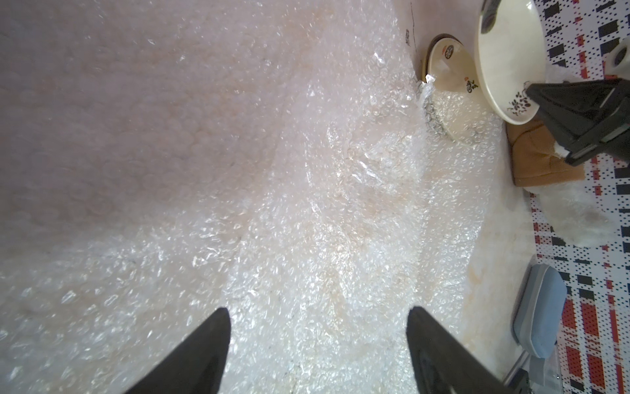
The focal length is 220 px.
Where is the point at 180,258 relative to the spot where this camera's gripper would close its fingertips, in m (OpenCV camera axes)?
(-0.097, -0.008, 0.061)

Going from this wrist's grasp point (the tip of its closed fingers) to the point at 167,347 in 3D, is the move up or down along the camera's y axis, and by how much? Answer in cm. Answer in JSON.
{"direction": "down", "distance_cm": 4.7}

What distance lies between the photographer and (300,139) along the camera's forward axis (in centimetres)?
20.9

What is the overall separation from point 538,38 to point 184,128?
0.447 m

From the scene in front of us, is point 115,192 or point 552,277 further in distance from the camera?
point 552,277

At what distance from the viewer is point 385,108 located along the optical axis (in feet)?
0.889

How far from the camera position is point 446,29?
352 mm

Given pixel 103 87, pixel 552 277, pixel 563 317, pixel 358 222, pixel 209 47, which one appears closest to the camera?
pixel 103 87

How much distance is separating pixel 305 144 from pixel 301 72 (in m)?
0.066

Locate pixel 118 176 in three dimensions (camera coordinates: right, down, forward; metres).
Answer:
(-0.128, -0.011, 0.142)

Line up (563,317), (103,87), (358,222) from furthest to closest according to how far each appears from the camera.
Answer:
(563,317)
(358,222)
(103,87)

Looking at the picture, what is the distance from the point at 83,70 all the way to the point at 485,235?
0.526 m

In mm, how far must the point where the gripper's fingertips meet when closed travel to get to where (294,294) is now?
112

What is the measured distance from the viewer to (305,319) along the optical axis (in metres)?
0.204

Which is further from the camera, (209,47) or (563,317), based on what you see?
(563,317)

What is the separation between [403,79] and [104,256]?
339 mm

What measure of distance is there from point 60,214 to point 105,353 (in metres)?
0.083

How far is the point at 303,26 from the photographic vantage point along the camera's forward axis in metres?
0.217

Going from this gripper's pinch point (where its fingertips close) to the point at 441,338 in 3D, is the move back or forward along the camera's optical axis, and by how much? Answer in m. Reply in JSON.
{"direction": "back", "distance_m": 0.020}

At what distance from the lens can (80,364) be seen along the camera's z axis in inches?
5.08

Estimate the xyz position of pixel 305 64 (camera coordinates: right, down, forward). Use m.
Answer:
(-0.012, -0.120, 0.216)

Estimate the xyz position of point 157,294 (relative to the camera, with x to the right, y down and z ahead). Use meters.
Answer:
(-0.108, 0.063, 0.149)

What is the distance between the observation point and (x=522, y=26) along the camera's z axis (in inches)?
11.37

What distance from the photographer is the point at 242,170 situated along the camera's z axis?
0.181 meters

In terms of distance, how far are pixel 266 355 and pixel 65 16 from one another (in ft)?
0.843

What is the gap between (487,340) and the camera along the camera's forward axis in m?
0.374

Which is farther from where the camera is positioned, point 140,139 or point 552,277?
point 552,277
